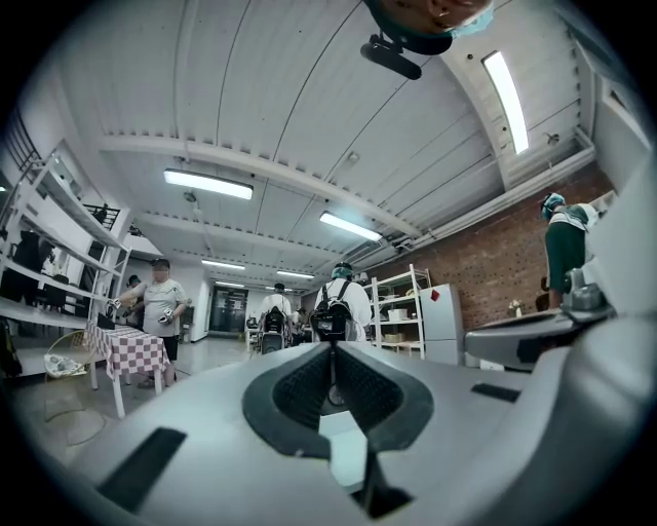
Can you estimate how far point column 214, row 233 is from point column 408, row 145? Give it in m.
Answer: Around 3.97m
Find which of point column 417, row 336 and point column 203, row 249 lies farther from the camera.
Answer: Point column 203, row 249
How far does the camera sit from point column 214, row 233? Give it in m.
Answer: Around 2.99m
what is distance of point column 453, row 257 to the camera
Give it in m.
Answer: Around 2.65m
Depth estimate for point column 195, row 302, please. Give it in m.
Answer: Around 4.35m
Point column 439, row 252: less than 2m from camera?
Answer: No
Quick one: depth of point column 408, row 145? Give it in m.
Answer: Around 1.48m
